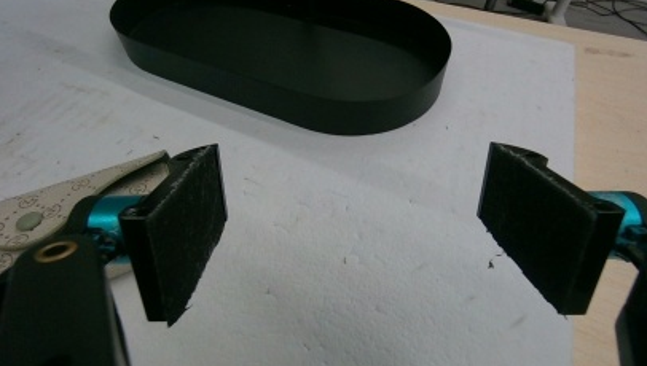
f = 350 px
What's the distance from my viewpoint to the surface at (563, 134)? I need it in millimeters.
Roughly 241 millimeters.

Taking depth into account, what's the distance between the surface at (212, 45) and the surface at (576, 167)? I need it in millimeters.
They're about 306 millimeters apart.

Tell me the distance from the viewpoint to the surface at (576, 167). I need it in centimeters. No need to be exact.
Maybe 23 centimeters.

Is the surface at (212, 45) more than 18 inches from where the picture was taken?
no

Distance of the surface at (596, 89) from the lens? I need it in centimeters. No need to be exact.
Around 29 centimeters.

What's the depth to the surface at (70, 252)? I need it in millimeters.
Estimated at 62 millimeters.

